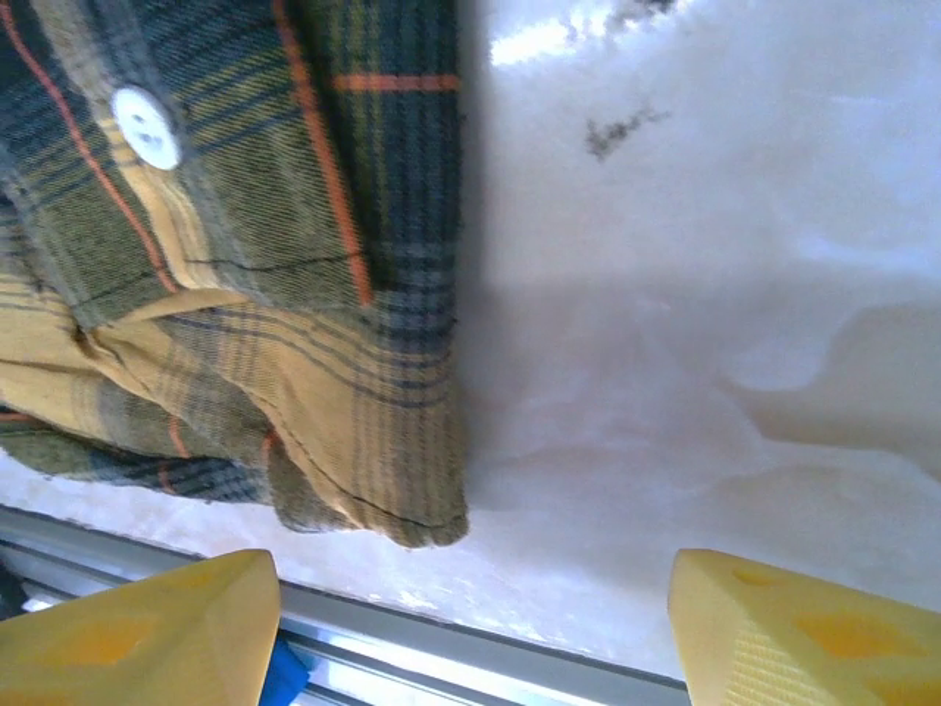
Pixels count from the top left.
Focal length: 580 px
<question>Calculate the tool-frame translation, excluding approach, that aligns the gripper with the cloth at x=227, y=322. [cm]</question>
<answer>4.8 centimeters left and 3.0 centimeters up.</answer>
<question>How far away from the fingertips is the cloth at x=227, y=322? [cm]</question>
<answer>6.7 centimeters.</answer>
